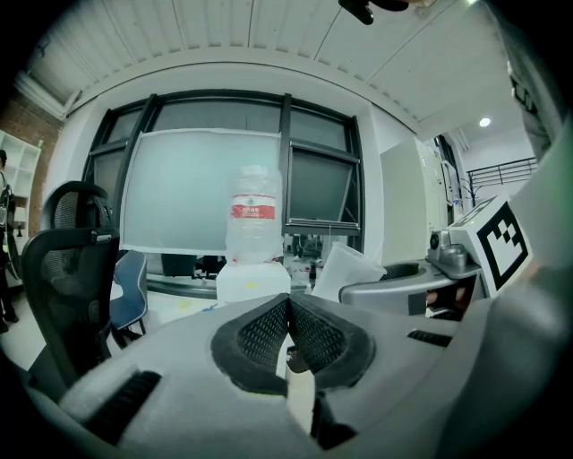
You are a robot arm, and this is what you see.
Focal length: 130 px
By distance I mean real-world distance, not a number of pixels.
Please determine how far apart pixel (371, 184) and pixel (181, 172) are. 1.926 metres
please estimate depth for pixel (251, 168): 0.546 metres
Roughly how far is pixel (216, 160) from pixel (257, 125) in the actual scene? 0.611 metres
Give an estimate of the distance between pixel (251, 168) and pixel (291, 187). 0.832 metres
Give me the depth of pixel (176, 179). 1.030 metres
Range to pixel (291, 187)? 1.339 metres
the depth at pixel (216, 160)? 1.116 metres
